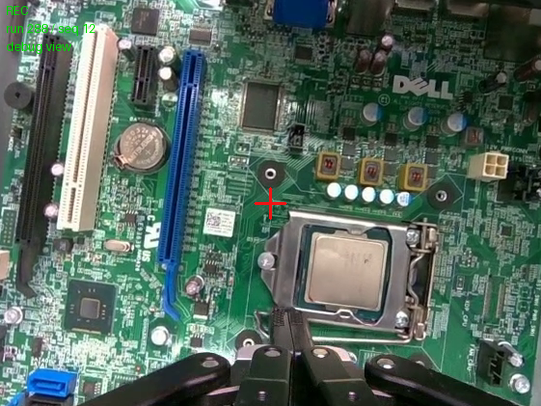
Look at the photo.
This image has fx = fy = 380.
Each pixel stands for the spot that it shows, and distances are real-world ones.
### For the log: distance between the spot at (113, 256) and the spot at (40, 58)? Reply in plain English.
The vector from the spot at (113, 256) to the spot at (40, 58) has a length of 0.091 m.

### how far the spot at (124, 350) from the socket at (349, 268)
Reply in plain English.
The vector from the spot at (124, 350) to the socket at (349, 268) has a length of 0.106 m.

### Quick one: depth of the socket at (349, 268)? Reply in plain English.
From the viewpoint of this photo, the socket at (349, 268) is 0.162 m away.

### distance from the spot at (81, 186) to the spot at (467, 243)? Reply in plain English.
distance from the spot at (81, 186) to the spot at (467, 243) is roughly 0.167 m

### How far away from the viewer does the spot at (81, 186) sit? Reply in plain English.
Relative to the camera, the spot at (81, 186) sits at a depth of 0.157 m.

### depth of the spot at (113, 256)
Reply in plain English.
The spot at (113, 256) appears at a camera distance of 0.170 m.

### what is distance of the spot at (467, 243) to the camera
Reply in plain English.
The z-distance from the camera to the spot at (467, 243) is 0.167 m.

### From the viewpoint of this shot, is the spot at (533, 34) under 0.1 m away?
no

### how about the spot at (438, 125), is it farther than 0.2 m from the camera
no

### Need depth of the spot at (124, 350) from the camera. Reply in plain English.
Along the camera's viewing axis, the spot at (124, 350) is 0.169 m out.

